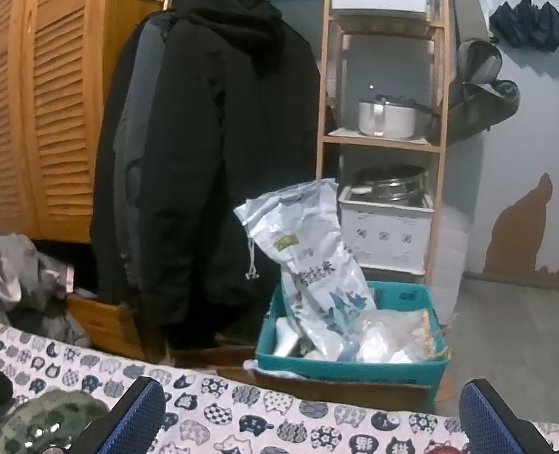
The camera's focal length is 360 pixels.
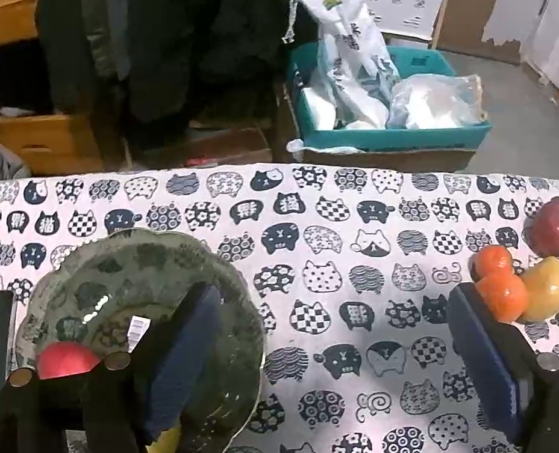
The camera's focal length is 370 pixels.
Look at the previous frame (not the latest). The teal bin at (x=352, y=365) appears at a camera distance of 22 in.
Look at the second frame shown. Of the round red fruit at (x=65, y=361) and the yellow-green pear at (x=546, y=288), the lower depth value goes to the round red fruit.
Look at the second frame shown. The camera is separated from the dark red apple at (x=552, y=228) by 15 in.
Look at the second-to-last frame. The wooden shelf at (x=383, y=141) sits 31 in from the camera.
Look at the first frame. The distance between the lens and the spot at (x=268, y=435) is 16 in.
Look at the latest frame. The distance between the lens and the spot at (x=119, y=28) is 19 in.
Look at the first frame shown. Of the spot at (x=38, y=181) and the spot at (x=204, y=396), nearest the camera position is the spot at (x=204, y=396).
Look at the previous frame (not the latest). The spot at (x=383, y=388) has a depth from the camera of 23 in.
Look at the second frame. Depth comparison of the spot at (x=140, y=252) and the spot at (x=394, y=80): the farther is the spot at (x=394, y=80).
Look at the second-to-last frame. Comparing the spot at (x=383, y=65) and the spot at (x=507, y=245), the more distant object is the spot at (x=507, y=245).
